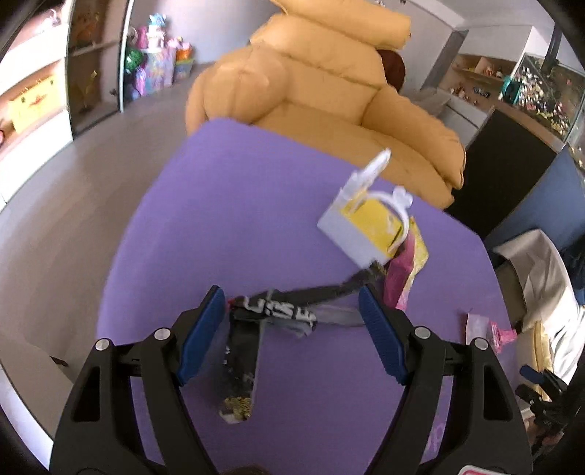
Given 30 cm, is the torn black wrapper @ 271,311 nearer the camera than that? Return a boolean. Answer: true
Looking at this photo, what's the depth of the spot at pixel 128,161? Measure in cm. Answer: approximately 81.3 cm
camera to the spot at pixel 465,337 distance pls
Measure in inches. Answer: approximately 7.1 in
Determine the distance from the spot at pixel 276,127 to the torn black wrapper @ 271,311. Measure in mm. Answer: approximately 349 mm
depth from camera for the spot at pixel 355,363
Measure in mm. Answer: approximately 128 mm
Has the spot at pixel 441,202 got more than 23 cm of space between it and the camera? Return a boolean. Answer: true
